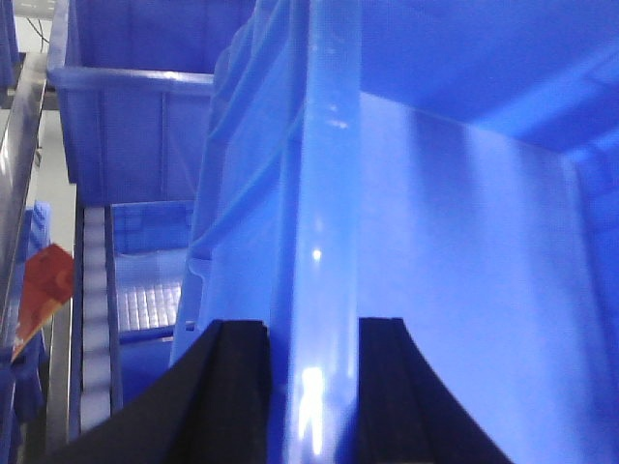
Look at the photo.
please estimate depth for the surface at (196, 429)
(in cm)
Approximately 7.6 centimeters.

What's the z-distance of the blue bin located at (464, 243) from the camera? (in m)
Approximately 0.332 meters.

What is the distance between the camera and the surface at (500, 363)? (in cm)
Approximately 29.9 centimeters.

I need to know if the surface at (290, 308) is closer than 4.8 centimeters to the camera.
No.

